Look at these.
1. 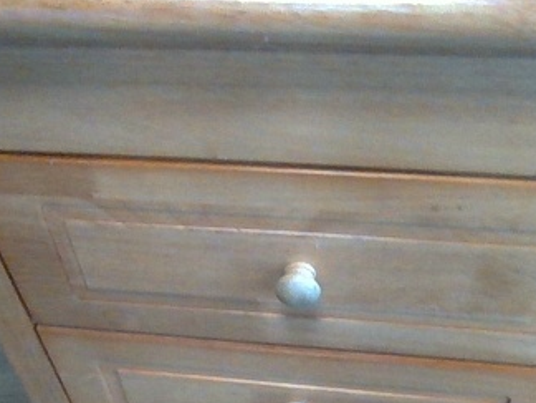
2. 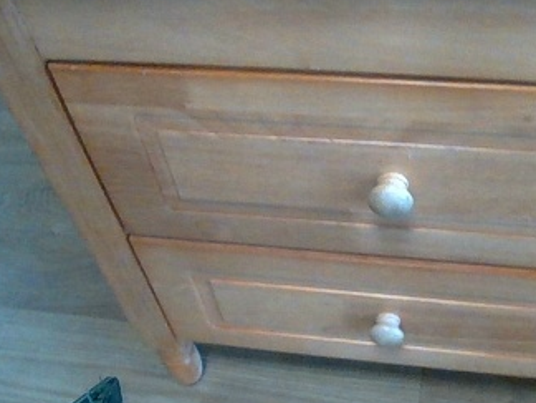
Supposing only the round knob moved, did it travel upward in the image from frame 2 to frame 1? No.
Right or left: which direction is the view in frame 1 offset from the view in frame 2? Right.
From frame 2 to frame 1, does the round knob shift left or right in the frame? Left.
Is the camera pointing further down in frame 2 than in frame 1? Yes.
